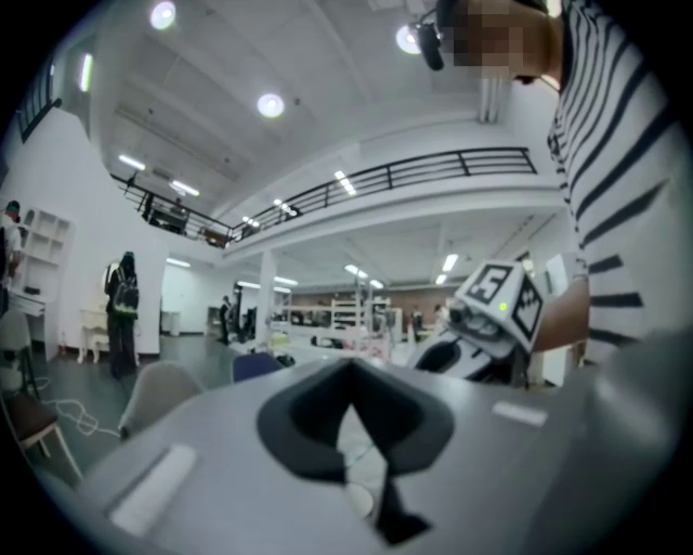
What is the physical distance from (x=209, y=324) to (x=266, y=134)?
20.077 ft

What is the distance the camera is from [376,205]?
92.37 inches

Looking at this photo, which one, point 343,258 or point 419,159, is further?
point 343,258

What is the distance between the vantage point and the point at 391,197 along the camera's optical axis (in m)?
2.24

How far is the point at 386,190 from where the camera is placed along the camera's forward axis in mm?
2515

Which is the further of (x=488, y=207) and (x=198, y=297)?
(x=198, y=297)

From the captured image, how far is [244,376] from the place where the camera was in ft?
2.30

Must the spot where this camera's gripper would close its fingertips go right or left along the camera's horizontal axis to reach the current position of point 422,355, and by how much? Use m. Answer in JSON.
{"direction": "right", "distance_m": 0.086}

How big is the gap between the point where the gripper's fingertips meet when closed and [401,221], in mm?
2478

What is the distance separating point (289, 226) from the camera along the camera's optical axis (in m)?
3.07

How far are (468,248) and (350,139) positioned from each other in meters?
3.92

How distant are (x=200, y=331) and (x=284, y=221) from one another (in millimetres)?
4386

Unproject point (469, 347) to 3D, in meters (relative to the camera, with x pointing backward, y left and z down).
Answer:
(-0.143, -0.131, 0.075)

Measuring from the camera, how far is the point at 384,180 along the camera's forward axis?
8.511 ft

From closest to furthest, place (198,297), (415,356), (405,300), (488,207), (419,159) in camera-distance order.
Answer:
1. (415,356)
2. (488,207)
3. (419,159)
4. (198,297)
5. (405,300)

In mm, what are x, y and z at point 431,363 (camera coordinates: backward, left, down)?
(-179, -106, 109)

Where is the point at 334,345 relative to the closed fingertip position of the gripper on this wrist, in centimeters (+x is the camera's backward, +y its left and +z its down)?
(-367.7, 32.9, 160.2)

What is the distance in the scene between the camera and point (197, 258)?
11.832 ft

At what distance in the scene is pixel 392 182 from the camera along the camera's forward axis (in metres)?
2.54

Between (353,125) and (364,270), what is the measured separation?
3.99 m

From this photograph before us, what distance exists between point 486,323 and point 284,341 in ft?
13.09

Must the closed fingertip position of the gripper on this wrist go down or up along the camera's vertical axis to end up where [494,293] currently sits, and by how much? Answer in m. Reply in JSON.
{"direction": "up", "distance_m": 0.037}

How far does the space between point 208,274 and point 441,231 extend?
6.55m

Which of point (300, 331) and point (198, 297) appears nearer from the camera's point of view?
point (300, 331)

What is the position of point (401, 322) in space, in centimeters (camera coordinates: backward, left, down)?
(-640.0, -221.3, 186.5)

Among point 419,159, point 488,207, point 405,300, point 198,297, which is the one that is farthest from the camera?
point 405,300

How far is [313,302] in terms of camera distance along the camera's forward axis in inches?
276.07
